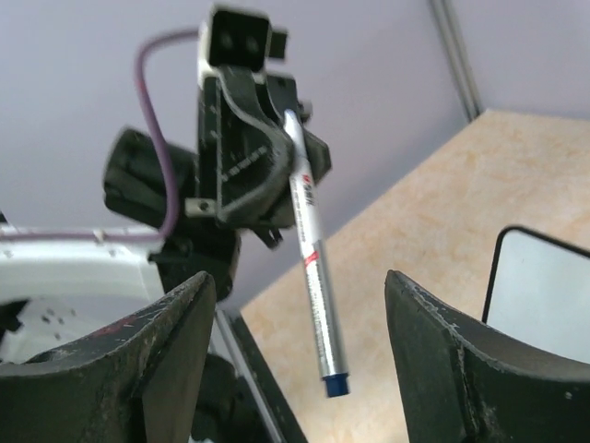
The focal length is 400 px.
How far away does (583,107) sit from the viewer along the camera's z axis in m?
0.69

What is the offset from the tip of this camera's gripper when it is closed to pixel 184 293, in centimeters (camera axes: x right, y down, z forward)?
(-3.4, 0.0, -3.2)

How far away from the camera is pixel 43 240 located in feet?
1.24

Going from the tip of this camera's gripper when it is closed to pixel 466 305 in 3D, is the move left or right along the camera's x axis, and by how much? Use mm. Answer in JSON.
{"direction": "right", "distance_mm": 235}

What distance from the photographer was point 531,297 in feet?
1.10

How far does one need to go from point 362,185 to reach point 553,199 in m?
0.39

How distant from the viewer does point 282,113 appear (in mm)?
244

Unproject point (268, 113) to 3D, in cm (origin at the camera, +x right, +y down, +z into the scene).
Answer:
(-1.6, -6.5, 24.3)

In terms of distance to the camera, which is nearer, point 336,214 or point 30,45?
point 30,45

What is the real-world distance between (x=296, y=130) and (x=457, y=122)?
85.7cm

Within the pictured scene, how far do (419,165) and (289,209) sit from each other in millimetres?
702

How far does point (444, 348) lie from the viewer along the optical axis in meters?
0.08

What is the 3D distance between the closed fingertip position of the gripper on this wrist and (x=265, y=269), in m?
0.71

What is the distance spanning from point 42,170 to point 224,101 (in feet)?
1.73

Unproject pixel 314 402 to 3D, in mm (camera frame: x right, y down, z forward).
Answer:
(28, 252, 551)

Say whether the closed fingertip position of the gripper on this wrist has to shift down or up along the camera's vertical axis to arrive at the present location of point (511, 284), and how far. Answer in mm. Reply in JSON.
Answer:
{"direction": "down", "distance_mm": 36}

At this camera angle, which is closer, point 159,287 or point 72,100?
point 159,287

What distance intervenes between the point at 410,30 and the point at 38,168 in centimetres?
73.2

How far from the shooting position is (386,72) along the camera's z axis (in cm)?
81.8

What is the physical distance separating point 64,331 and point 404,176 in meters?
0.68

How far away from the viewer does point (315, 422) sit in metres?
0.53

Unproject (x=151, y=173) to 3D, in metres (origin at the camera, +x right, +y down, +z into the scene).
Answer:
(-0.112, -0.038, 0.318)

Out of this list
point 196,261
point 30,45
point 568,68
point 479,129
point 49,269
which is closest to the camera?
point 196,261

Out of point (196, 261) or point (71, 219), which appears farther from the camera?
point (71, 219)

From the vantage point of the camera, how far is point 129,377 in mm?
78

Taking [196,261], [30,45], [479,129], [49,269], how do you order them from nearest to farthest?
[196,261]
[49,269]
[30,45]
[479,129]

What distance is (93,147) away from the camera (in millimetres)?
661
